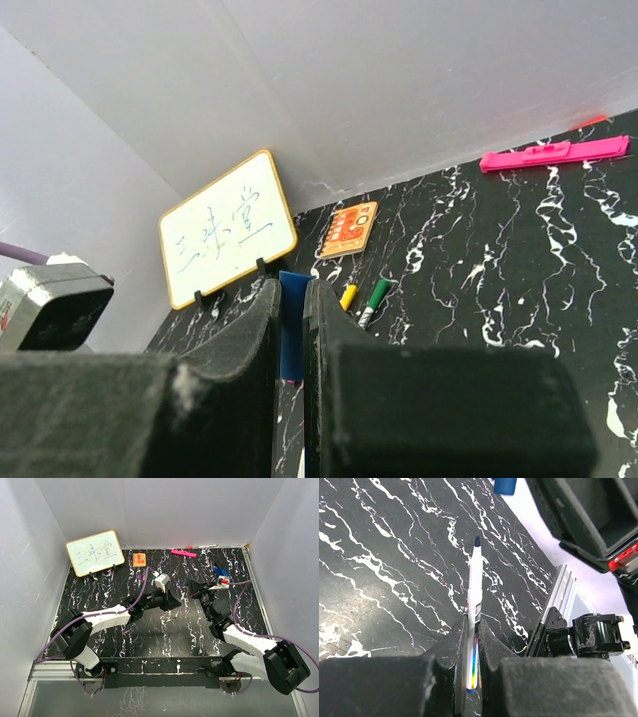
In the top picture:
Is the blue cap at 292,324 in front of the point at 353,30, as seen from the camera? yes
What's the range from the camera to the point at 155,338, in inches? 30.7 in
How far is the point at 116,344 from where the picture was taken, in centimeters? 76.5 cm
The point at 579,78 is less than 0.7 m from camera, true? yes
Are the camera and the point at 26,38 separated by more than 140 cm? no
